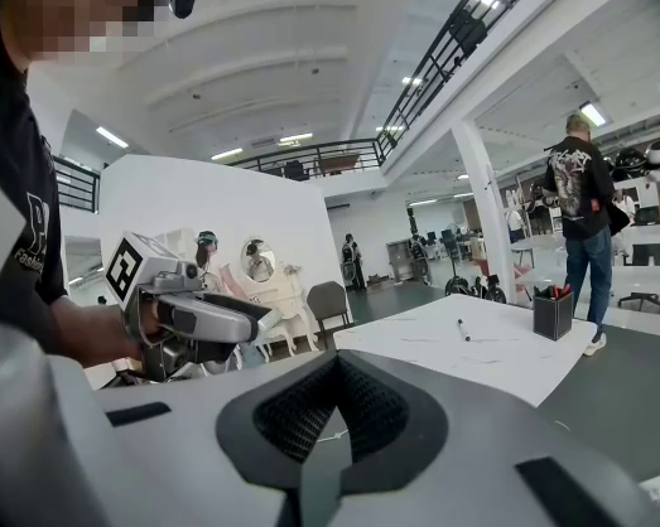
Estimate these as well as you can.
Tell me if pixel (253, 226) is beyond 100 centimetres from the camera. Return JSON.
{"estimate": true}
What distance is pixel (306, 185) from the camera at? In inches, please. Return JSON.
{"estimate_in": 100.3}
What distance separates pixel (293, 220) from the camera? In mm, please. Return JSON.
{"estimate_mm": 2512}
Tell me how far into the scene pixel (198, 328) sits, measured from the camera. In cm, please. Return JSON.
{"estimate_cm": 15.2}
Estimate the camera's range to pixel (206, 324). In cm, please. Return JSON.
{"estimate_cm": 15.2}
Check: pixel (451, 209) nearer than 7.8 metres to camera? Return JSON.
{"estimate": true}
